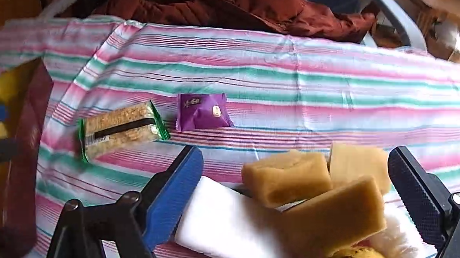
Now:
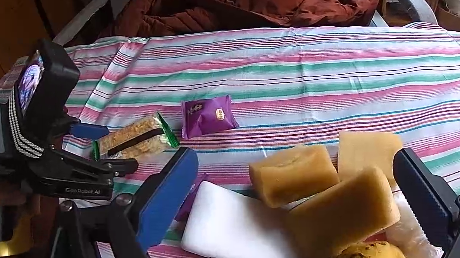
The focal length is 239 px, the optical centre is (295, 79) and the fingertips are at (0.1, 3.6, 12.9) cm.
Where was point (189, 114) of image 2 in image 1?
[185, 106]
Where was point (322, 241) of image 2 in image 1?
[314, 243]
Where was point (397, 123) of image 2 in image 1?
[383, 140]
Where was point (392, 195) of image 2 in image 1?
[383, 204]
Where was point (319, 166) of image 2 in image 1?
[316, 172]
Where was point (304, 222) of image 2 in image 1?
[297, 224]
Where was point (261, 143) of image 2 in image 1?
[253, 145]
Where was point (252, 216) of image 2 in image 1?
[247, 215]
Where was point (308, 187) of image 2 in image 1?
[304, 191]
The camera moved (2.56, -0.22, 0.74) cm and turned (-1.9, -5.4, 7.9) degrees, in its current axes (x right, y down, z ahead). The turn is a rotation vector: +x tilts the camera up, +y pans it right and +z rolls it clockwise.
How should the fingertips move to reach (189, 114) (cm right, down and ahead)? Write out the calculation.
In image 1: (185, 106)
Lens distortion: large, but it has little effect on this depth
With the camera's turn undone = (185, 106) rotated by (1.9, 5.4, -7.9) degrees = (216, 110)
Disparity in x = 216 − 189 = 27 px
Pixels from centre = 216 − 295 = -79 px
Depth = (focal length × move right − pixels from centre × move ahead) / disparity = (239 × 2.56 − (-79) × 0.74) / 27 = (611.84 − (-58.46)) / 27 = 670.3 / 27 = 24.8 cm
Right of the camera ≈ -11.9 cm
Down from the camera ≈ 3.9 cm
From the fingertips = (right, down, depth) − fingertips = (-11.9, 3.9, 24.8) − (0.1, 3.6, 12.9) = (-12.0, 0.3, 11.9) cm
Would closing now pinch that exact spot? no
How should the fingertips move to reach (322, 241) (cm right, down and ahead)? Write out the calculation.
In image 1: (314, 243)
Lens distortion: too large to triangulate
Depth by eye ≈ 14.0 cm
Right of the camera ≈ 1.9 cm
Down from the camera ≈ 11.5 cm
From the fingertips = (right, down, depth) − fingertips = (1.9, 11.5, 14.0) − (0.1, 3.6, 12.9) = (1.8, 7.9, 1.1) cm
Would closing now pinch that exact spot? no
